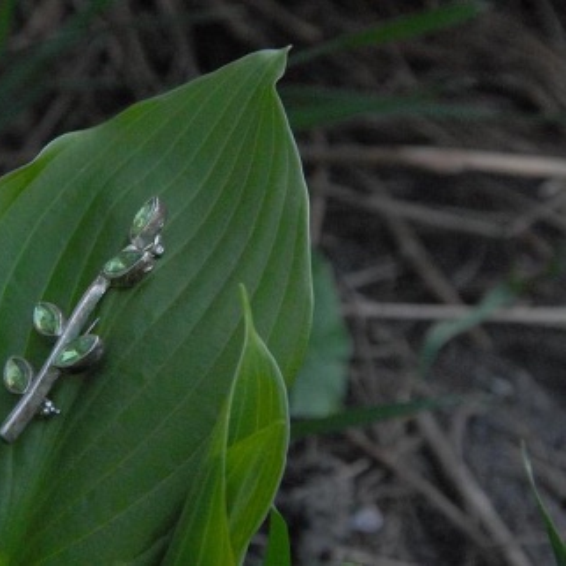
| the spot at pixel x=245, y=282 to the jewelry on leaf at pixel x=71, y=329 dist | 1.4 inches |
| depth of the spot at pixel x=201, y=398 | 15.8 inches |
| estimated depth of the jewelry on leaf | 16.0 inches |
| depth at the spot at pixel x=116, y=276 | 16.1 inches |
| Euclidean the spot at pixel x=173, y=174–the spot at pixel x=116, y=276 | 1.0 inches |
